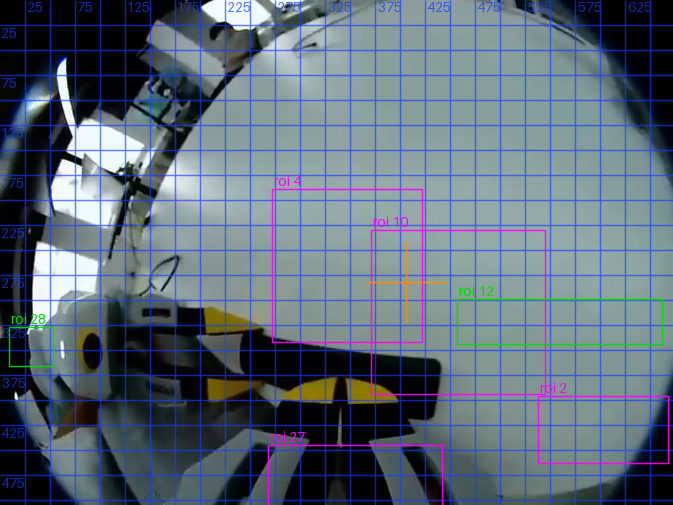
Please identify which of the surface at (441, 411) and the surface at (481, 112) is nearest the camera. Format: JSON {"result": "surface at (441, 411)"}
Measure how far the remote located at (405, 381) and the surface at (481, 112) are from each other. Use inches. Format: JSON {"result_in": 8.7}
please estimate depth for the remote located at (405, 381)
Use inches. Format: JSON {"result_in": 4.1}
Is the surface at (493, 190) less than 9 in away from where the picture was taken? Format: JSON {"result": true}
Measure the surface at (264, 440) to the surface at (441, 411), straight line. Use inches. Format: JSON {"result_in": 4.2}
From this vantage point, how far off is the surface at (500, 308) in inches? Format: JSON {"result_in": 4.1}
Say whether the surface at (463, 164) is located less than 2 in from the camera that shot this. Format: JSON {"result": false}
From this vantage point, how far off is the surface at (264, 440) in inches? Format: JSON {"result_in": 2.0}
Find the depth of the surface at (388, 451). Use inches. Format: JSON {"result_in": 1.9}
